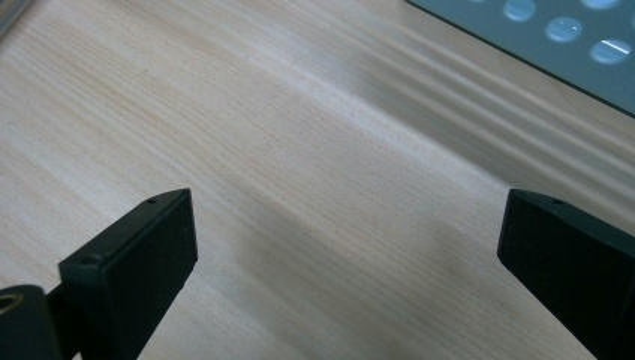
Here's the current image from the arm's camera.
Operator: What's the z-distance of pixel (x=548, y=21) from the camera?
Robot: 0.103 metres
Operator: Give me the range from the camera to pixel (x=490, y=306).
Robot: 0.109 metres
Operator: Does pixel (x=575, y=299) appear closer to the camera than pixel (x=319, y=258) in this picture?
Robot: yes
